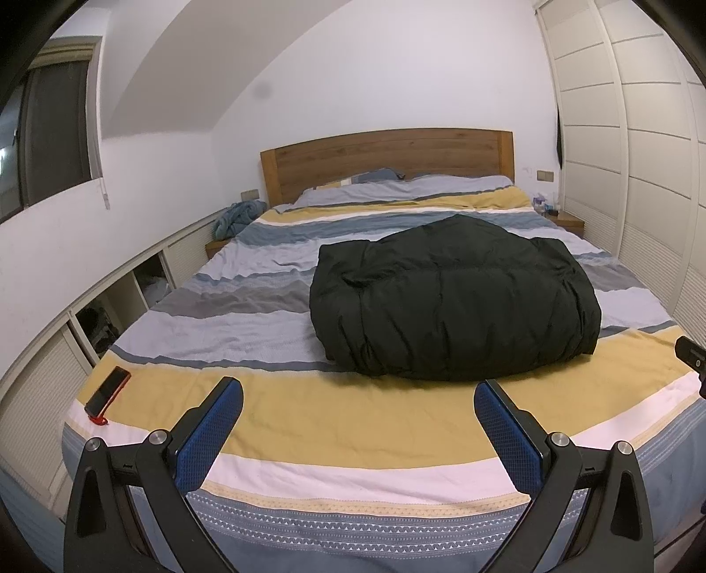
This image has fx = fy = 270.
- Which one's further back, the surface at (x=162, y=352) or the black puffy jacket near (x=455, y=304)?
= surface at (x=162, y=352)
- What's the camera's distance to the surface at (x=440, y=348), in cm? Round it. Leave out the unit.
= 32
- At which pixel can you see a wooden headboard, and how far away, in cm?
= (x=388, y=154), 158 cm
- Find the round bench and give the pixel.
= Not in this picture.
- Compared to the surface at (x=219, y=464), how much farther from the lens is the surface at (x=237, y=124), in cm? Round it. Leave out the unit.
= 127
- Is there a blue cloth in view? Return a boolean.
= True
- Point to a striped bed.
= (x=353, y=419)
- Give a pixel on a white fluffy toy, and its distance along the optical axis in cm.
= No white fluffy toy in this image.
